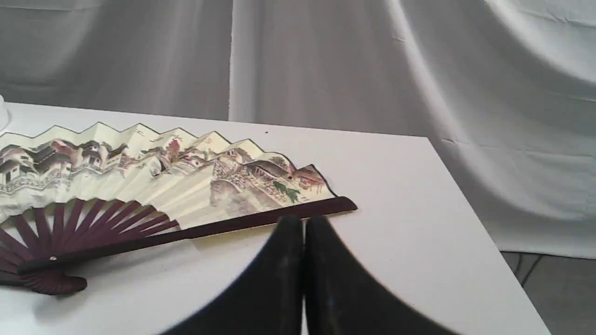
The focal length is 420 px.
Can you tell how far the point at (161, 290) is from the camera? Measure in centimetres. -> 36.5 cm
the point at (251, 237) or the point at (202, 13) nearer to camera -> the point at (251, 237)
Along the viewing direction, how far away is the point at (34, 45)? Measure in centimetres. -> 141.3 cm
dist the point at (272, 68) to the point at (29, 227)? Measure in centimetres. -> 105.7 cm
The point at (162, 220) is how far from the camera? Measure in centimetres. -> 42.4 cm
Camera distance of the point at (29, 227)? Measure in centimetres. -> 40.8 cm
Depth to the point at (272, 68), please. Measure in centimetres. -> 139.8 cm
